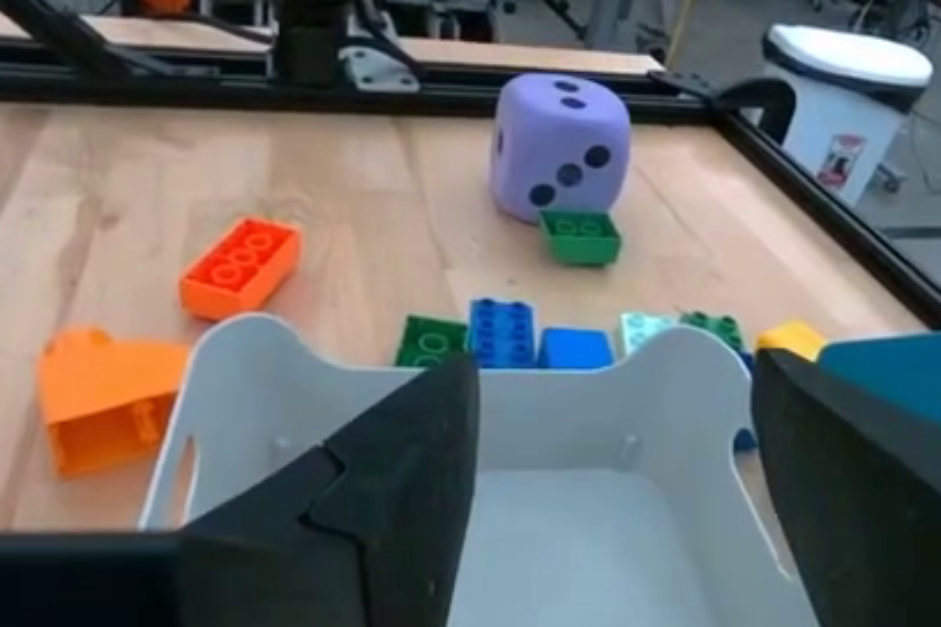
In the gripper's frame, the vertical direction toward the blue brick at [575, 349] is down.
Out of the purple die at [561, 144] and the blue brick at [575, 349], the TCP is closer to the blue brick.
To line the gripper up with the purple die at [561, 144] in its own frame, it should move 0.001 m right and 0.046 m down.
